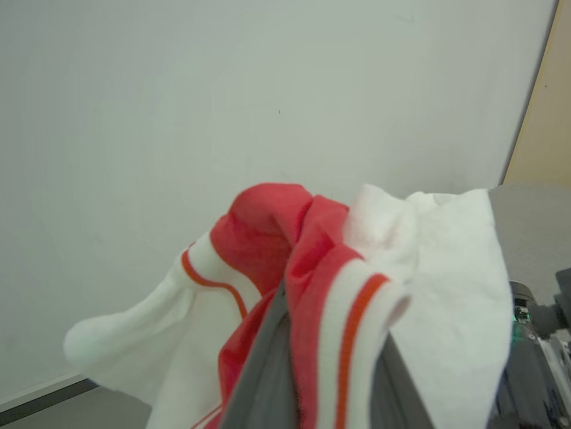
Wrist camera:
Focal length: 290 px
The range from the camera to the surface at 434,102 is 100.9 cm.
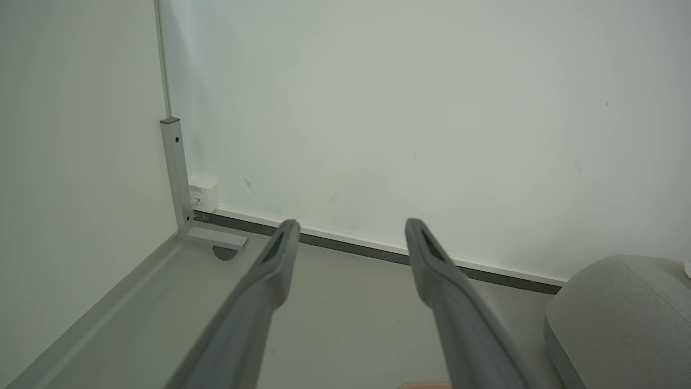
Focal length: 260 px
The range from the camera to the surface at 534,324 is 76.3 cm.
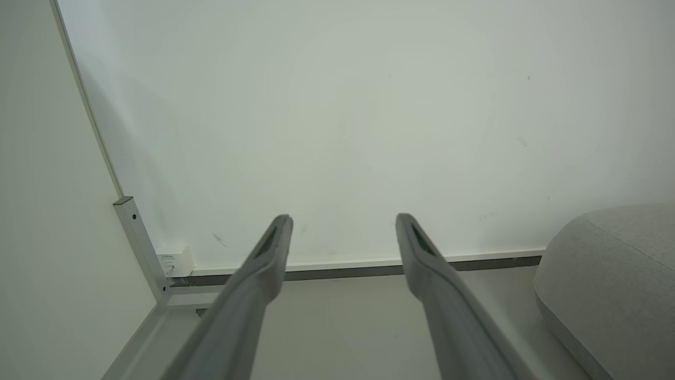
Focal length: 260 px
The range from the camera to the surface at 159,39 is 58.1 cm.
